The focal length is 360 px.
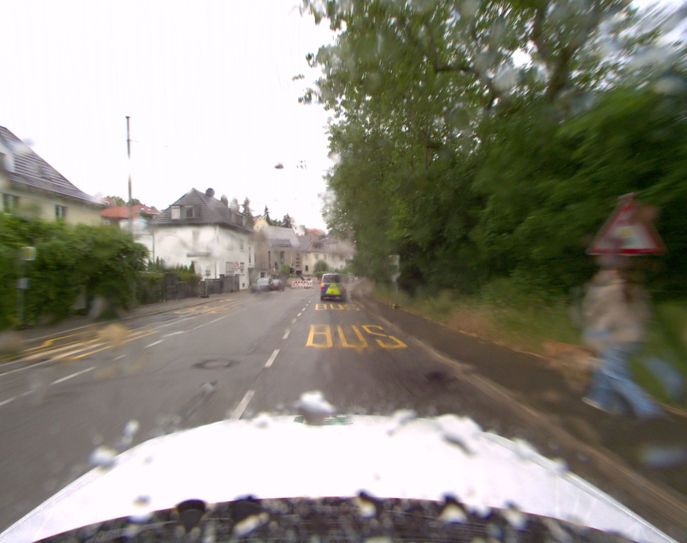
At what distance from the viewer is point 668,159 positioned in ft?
22.3

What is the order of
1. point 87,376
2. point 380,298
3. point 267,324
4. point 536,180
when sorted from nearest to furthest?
point 87,376 → point 536,180 → point 267,324 → point 380,298

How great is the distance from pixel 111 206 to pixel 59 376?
91.3ft

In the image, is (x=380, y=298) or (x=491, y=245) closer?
(x=491, y=245)

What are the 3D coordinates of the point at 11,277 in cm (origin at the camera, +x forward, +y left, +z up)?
(996, 991, -19)

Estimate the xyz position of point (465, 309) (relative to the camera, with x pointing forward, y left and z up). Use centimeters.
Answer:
(1023, -338, -105)

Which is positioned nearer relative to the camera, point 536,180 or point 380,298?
point 536,180

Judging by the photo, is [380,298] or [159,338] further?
[380,298]

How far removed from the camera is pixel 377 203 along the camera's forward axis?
1065 inches

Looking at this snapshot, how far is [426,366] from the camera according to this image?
6.48 metres

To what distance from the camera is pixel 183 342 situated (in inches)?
342

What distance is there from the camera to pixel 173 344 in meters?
8.39

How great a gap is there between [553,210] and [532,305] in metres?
2.24

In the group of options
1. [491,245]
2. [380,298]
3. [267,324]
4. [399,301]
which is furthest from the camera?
[380,298]

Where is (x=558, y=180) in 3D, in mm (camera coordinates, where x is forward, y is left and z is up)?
(7720, -4377, 1837)

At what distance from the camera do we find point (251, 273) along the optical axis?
48.8 metres

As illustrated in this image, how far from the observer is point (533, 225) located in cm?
766

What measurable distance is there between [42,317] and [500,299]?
14.6 meters

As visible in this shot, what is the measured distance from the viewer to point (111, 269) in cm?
1525

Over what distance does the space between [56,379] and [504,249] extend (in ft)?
39.1

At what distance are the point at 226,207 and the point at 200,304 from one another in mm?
21486

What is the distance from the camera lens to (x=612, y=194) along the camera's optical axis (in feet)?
23.8

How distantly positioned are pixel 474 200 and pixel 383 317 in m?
5.21
